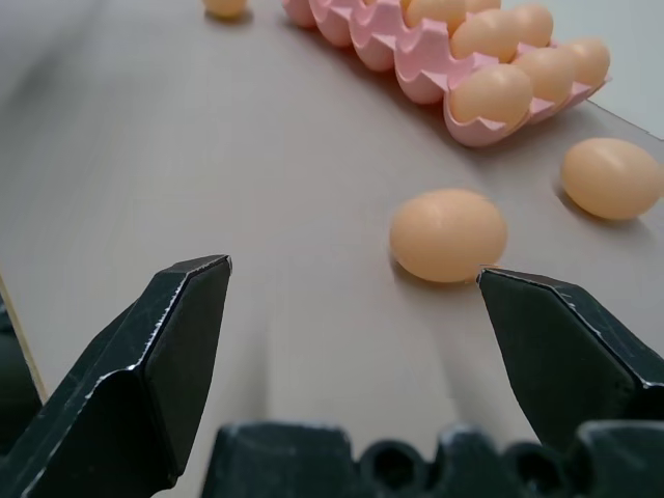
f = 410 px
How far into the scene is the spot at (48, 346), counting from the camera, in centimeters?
Approximately 14.1 centimeters

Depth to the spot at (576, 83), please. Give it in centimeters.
Approximately 26.3 centimeters

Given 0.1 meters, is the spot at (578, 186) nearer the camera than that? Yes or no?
No

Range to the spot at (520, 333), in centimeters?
Approximately 8.6 centimeters

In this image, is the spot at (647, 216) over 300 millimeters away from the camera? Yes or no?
No

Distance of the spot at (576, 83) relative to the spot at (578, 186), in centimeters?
Approximately 9.4 centimeters

